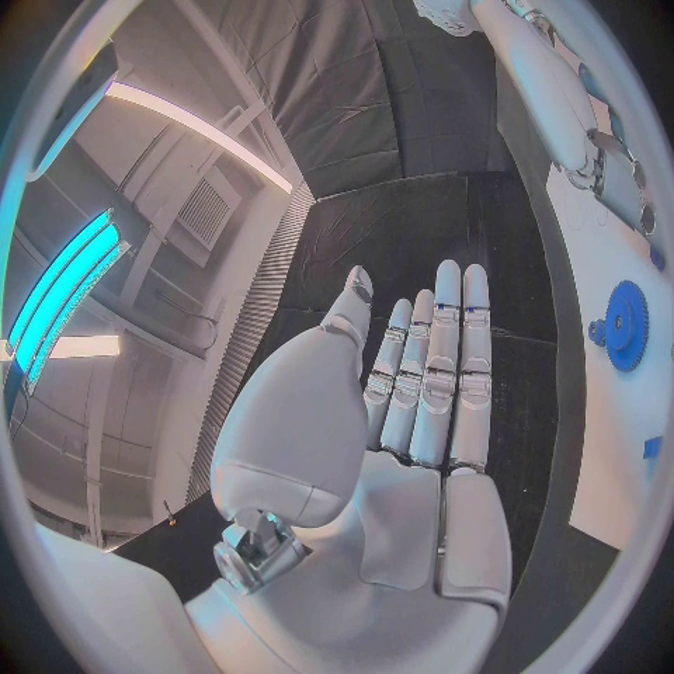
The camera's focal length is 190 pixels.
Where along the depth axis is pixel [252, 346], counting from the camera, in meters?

1.131 meters.

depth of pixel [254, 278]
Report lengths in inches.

55.9 inches.

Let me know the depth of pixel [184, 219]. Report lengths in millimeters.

1337 millimeters.

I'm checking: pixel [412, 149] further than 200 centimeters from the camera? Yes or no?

No.

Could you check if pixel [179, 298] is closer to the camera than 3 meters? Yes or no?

Yes.

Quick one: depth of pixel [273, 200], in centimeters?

188.5 centimeters.

